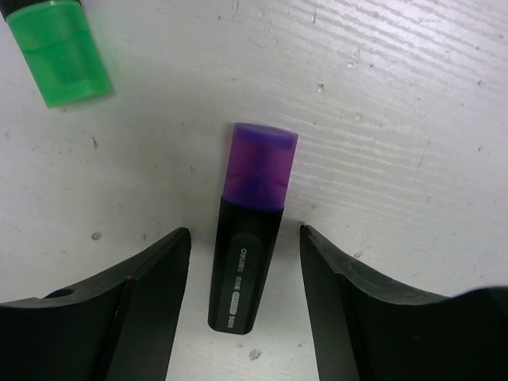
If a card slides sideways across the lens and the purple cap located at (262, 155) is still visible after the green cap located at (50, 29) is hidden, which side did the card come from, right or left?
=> left
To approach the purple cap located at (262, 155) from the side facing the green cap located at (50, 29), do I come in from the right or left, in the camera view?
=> left
